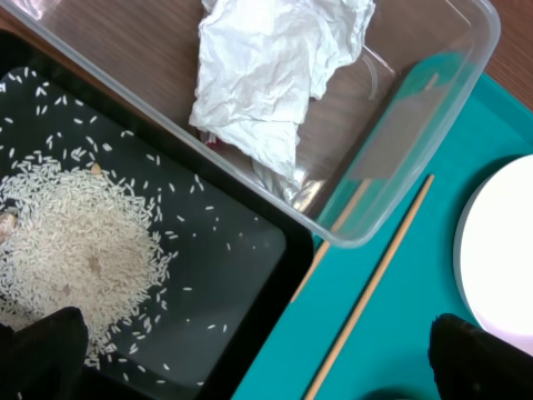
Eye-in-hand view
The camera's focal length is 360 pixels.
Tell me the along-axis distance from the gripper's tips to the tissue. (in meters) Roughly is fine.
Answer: Approximately 0.20 metres
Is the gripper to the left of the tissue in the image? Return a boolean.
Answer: True
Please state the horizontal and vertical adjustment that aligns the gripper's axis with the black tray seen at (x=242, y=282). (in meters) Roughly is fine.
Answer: Left by 0.02 metres; down by 0.11 metres
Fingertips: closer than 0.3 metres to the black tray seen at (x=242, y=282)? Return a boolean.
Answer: True
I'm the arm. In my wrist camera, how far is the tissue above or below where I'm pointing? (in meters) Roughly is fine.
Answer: Up by 0.06 metres
